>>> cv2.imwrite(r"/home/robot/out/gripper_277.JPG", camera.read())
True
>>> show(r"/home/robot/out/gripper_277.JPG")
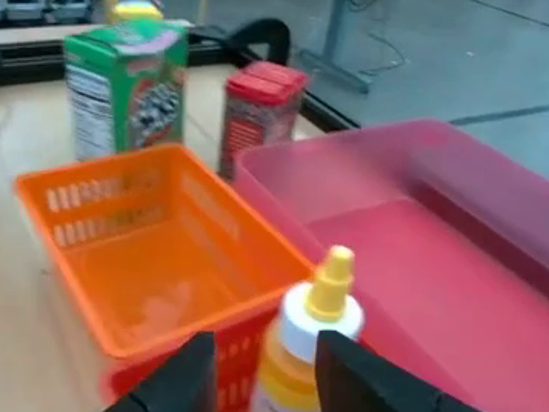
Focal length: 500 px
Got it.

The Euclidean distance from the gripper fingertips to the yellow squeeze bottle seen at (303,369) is 6.5 centimetres.
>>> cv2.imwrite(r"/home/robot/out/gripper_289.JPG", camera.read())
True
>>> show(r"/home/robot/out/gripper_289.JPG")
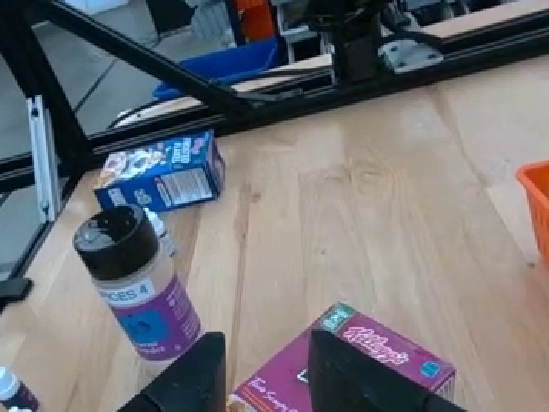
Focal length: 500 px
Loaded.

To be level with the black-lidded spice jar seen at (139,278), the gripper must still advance 16.0 centimetres.
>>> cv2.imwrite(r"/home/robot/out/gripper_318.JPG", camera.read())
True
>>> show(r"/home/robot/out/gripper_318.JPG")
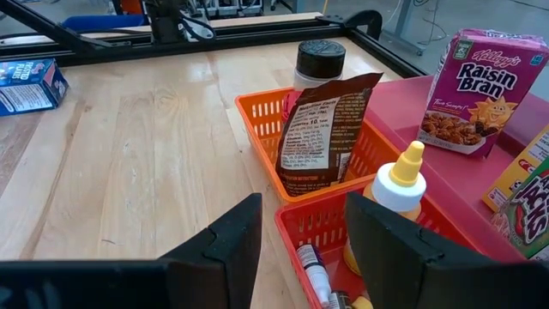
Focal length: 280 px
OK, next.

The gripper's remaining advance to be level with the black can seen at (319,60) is 16.3 centimetres.
